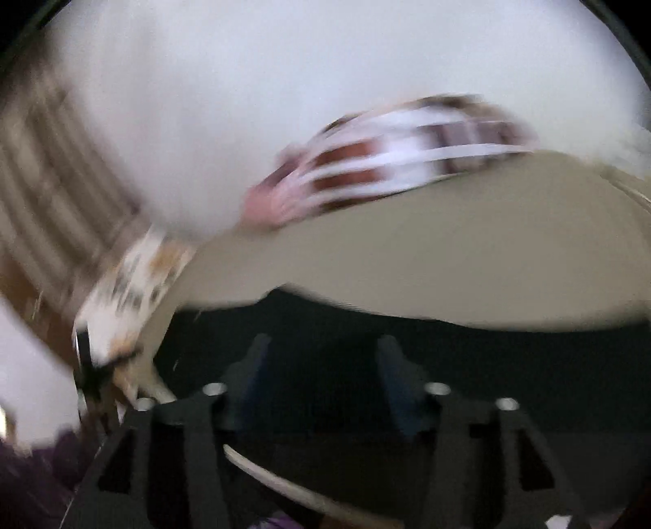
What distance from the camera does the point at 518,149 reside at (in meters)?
0.349

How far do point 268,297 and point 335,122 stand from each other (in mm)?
460

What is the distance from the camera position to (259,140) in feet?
2.139

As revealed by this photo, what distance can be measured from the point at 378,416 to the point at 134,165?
4.373 ft

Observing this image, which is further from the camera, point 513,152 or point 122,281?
point 122,281

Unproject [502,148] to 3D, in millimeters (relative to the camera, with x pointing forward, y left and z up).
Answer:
(350, -345, 249)

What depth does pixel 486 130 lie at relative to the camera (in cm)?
34.6

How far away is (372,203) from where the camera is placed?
50.0cm

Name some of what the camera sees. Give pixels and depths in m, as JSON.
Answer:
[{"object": "black pants", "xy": [488, 357], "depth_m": 0.198}]

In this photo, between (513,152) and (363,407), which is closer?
(363,407)

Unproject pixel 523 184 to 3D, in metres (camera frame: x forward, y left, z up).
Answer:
(0.321, -0.354, 0.165)

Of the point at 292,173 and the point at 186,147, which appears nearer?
the point at 292,173

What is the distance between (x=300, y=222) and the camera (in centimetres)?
58.8

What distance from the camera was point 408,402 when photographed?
0.268 feet

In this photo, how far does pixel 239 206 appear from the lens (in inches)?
34.73

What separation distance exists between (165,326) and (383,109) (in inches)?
31.48

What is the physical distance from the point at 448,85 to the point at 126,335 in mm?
1199

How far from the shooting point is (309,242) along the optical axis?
0.512 meters
